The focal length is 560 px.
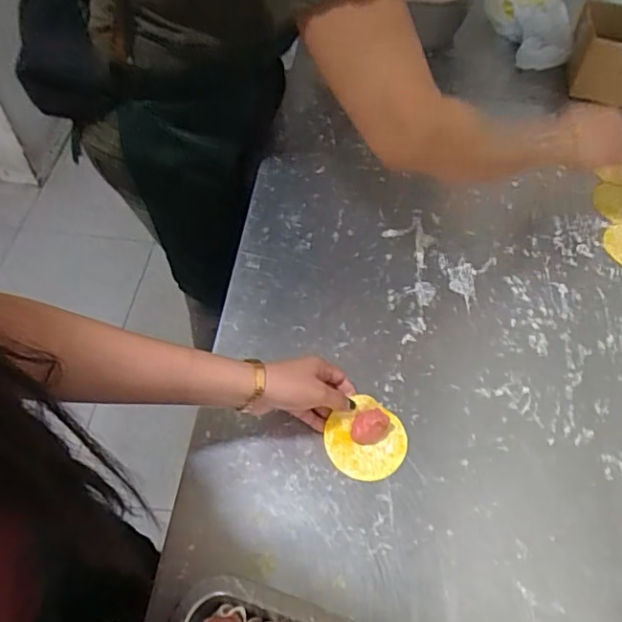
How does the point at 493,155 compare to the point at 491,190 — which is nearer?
the point at 493,155

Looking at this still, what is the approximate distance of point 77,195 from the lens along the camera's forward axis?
6.360ft

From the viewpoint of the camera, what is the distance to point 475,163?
62.4 cm

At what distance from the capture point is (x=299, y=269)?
0.71 meters

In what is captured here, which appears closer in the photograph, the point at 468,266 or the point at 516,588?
the point at 516,588

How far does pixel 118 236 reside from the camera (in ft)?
6.43

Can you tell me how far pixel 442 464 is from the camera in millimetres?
556

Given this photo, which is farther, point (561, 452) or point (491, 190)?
point (491, 190)

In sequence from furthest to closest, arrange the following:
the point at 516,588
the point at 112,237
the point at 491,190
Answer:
1. the point at 112,237
2. the point at 491,190
3. the point at 516,588

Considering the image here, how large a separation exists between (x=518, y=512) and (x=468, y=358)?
179 mm

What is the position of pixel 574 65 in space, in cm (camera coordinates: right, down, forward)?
(42.4, -39.2, 89.1)

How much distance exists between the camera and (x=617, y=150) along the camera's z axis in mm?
722

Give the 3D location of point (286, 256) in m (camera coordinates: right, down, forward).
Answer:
(-0.028, -0.066, 0.715)

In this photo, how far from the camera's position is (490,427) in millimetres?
578

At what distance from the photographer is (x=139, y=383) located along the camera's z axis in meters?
0.47

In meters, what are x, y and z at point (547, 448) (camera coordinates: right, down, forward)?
(0.250, 0.145, 0.563)

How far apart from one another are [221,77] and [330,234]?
27.1 cm

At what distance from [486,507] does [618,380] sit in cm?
23.4

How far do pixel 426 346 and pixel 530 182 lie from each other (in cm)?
33.1

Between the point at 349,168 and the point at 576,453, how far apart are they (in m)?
0.49

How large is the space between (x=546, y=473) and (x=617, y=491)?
76 millimetres

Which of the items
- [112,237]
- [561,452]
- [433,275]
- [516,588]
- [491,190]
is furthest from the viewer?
[112,237]

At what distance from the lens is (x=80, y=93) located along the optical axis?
0.79 m
